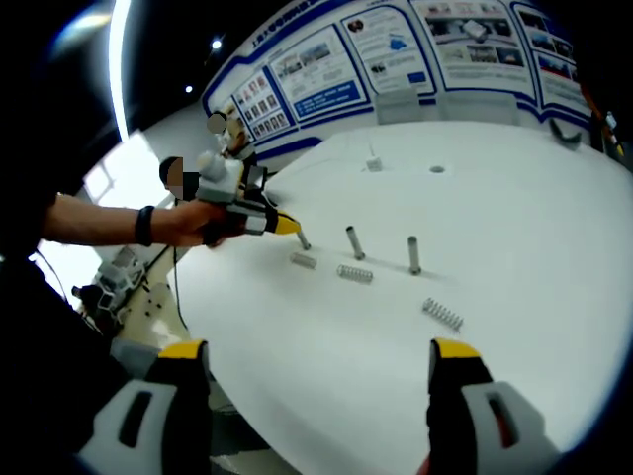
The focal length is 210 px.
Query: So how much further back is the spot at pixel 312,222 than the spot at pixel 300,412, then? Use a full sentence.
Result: The distance from the camera to the spot at pixel 312,222 exceeds that to the spot at pixel 300,412 by 28.1 centimeters.
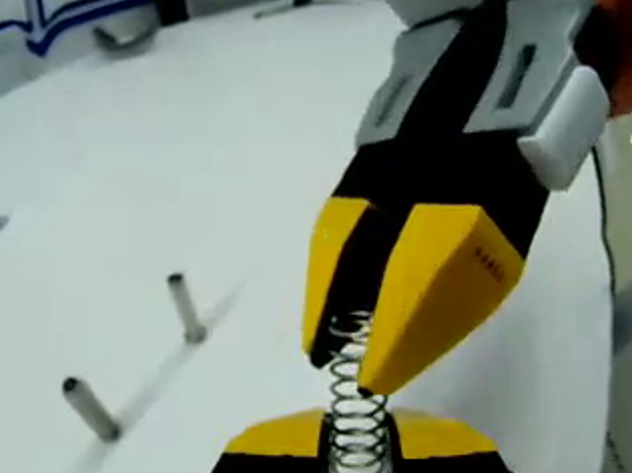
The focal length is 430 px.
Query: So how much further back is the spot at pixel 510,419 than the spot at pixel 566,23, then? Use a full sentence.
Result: The distance from the camera to the spot at pixel 510,419 exceeds that to the spot at pixel 566,23 by 13.8 centimeters.
